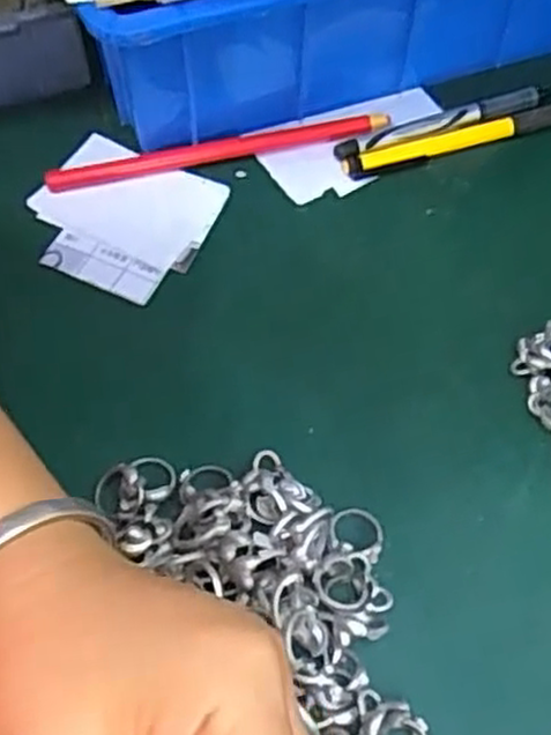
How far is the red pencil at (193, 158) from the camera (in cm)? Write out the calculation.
Edges: (44, 183), (388, 120)
Physical span across the view ≈ 17.0 cm
Span in the image = sqrt((388 - 44)^2 + (183 - 120)^2) = 350 px
Focal length ≈ 820 px
Depth = focal length * physical span / span in the image = 820 * 17.0 / 350 = 39.8 cm
